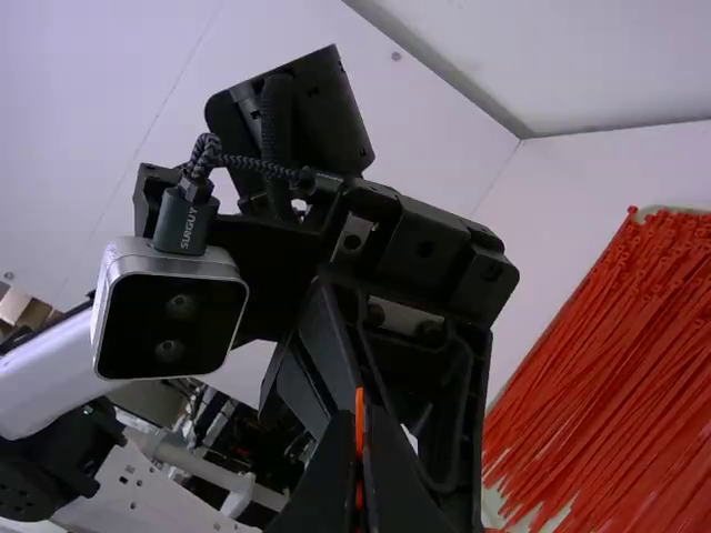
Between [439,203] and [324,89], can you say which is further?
[439,203]

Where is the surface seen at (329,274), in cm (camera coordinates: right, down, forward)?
(-0.9, 0.1, 14.4)

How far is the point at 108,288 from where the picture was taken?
12.6cm

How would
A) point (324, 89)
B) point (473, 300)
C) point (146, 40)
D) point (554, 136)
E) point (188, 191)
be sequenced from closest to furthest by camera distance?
point (188, 191) < point (473, 300) < point (324, 89) < point (146, 40) < point (554, 136)

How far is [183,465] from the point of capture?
1.149 meters

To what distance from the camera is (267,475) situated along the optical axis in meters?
1.914

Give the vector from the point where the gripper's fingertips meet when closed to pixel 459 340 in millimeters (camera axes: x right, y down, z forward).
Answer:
(34, -12, 52)

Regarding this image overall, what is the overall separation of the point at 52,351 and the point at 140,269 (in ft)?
0.703

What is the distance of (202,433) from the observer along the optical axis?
1.799 m

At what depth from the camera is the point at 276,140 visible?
0.194m

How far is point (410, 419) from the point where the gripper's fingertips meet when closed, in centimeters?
6.4

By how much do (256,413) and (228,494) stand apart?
57.5cm

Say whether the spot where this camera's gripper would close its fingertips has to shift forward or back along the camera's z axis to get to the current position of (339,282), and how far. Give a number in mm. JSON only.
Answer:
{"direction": "forward", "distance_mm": 47}

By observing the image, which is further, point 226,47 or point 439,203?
point 439,203

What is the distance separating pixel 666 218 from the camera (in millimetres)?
455

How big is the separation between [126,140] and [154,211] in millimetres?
749

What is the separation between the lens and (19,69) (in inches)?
28.41

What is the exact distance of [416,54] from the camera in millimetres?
822

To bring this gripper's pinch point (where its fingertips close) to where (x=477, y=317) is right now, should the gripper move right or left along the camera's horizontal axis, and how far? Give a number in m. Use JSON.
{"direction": "right", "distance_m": 0.043}

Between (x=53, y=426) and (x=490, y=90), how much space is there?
841 mm

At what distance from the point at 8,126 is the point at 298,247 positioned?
33.38 inches

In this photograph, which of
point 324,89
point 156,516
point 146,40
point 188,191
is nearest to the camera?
point 188,191

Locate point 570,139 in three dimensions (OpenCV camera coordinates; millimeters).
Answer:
(355, -220, 719)

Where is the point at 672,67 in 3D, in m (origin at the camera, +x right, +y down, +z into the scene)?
(0.357, -0.231, 0.488)

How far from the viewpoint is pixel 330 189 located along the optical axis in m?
0.187

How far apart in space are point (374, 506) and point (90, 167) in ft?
2.914

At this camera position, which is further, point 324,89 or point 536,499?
point 536,499
